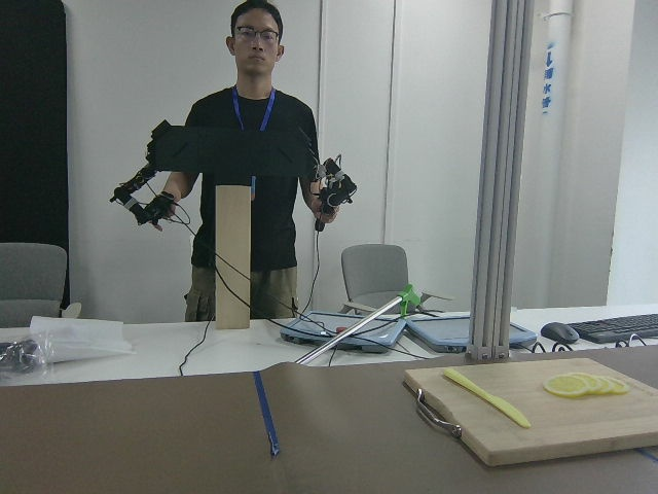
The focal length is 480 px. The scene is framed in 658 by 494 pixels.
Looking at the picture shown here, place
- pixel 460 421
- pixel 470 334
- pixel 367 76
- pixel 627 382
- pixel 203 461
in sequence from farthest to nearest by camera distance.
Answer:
pixel 367 76, pixel 470 334, pixel 627 382, pixel 460 421, pixel 203 461

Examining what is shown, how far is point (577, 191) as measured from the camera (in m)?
2.68

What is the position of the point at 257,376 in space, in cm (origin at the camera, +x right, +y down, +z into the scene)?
(-10.8, 19.0, 71.9)

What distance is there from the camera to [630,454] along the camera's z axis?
52.2cm

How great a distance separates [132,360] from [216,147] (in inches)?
22.63

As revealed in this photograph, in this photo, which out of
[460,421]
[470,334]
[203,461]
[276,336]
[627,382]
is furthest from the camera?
[276,336]

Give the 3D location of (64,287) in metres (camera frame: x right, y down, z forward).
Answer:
(-1.259, 0.180, 2.265)

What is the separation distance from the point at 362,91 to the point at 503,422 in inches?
93.65

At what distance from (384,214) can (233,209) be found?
5.229ft

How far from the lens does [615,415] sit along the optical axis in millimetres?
583

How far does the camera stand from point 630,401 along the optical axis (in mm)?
621

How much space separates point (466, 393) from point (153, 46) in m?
2.41

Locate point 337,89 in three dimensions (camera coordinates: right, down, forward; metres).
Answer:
(0.045, -0.887, 2.641)

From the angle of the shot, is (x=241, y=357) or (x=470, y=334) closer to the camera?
(x=470, y=334)

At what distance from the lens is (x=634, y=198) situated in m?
2.51

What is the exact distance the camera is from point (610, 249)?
8.203 ft

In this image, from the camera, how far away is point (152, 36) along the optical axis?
7.906 ft

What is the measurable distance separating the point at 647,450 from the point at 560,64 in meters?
2.73

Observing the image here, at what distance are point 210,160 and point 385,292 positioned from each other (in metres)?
1.43

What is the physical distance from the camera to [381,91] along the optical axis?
2696 millimetres

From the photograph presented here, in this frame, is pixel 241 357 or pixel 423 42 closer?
pixel 241 357

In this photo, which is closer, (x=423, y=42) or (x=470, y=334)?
(x=470, y=334)

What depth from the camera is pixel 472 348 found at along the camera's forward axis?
2.638ft
